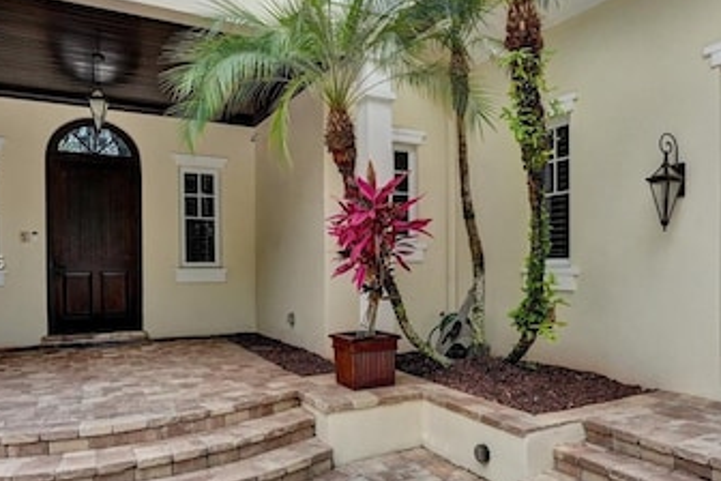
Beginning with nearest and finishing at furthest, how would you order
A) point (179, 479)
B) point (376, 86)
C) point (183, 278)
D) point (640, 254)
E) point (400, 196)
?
1. point (179, 479)
2. point (640, 254)
3. point (376, 86)
4. point (400, 196)
5. point (183, 278)

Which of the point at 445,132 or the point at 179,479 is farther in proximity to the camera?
the point at 445,132

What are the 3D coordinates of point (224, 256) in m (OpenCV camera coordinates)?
(-1.83, 0.24, 8.26)

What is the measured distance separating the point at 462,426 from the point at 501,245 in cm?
258

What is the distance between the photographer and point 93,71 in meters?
6.77

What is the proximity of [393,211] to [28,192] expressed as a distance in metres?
5.05

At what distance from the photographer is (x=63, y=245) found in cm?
765

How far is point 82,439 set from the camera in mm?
3824

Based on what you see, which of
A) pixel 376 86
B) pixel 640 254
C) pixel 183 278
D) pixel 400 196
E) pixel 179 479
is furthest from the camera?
pixel 183 278

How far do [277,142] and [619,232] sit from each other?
9.72 feet

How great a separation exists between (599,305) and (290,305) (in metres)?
3.60

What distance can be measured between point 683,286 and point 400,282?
2.97 m

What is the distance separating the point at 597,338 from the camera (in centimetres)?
498

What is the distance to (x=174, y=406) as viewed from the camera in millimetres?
4346

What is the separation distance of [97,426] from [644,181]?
14.4 ft

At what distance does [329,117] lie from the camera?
5045 millimetres

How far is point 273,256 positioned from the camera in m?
7.61

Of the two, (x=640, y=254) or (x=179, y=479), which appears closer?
(x=179, y=479)

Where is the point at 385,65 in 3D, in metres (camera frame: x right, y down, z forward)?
(0.22, -1.43, 4.89)

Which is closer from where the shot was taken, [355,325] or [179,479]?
[179,479]

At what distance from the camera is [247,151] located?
8.41 meters

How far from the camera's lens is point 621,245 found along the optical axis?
4.80 m

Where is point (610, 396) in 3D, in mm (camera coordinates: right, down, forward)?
(1917, 1193, 4274)
